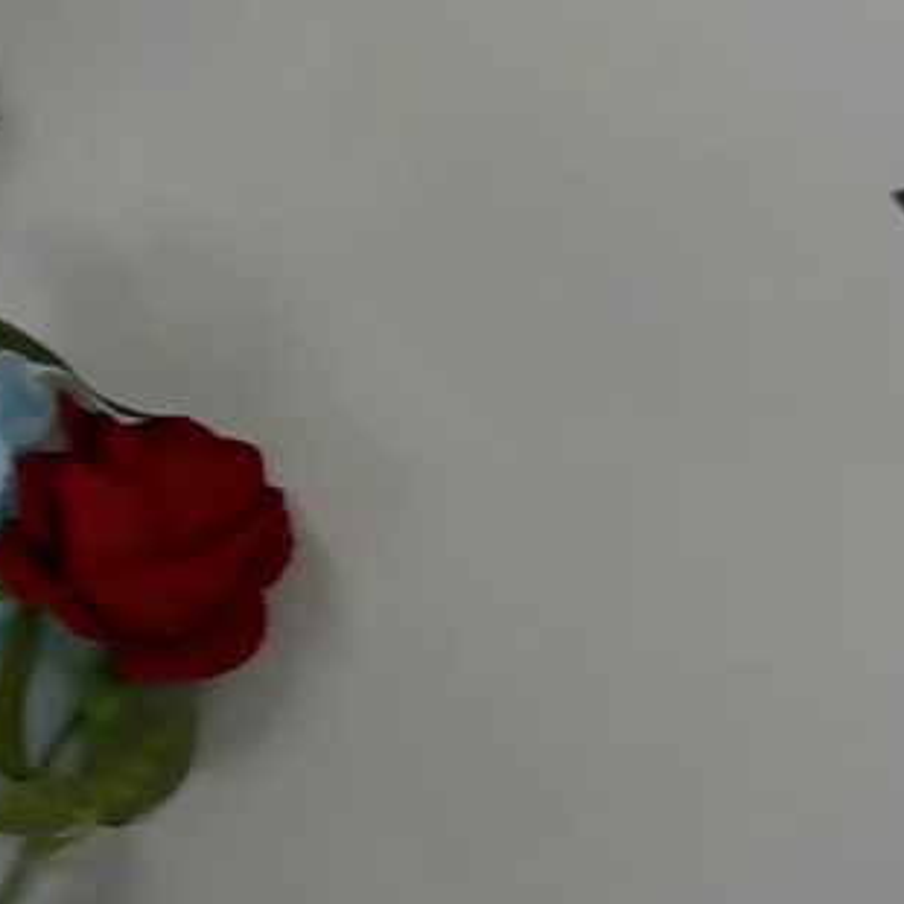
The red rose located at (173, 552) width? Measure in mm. It's about 78 millimetres across.
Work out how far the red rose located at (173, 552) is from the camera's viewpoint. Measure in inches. Estimated at 13.2 inches.
